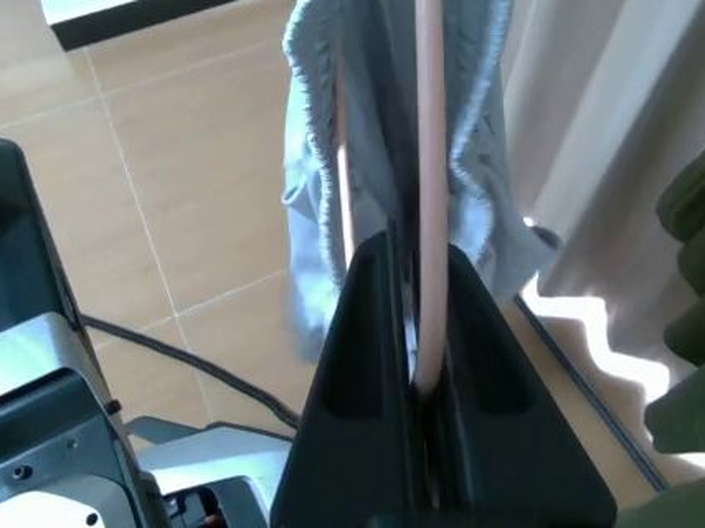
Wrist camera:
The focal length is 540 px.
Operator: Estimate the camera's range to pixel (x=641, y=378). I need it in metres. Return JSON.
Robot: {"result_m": 1.014}
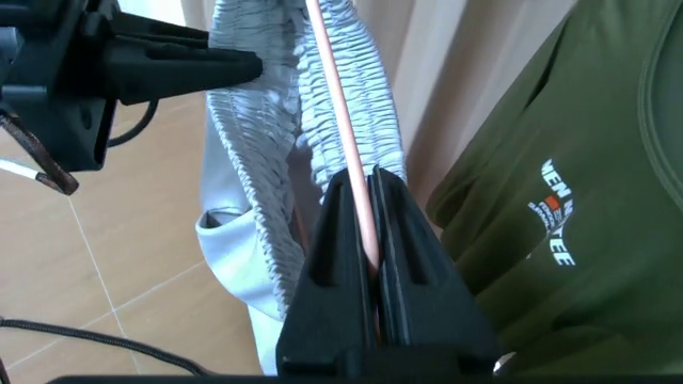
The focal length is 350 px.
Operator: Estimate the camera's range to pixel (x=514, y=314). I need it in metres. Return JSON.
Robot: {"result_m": 0.342}
